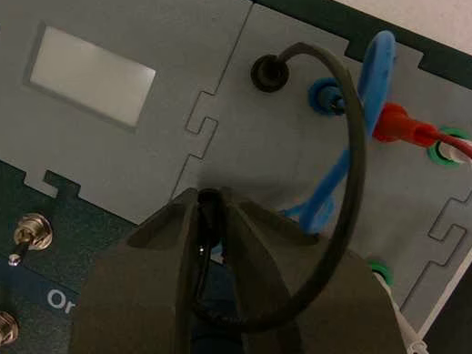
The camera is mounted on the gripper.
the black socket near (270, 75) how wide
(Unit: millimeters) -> I'd put it at 14 mm.
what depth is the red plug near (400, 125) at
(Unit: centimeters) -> Close to 12.6 cm.
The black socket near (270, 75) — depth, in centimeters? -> Its depth is about 14.1 cm.
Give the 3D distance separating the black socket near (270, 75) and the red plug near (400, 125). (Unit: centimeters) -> 4.6 cm or so.
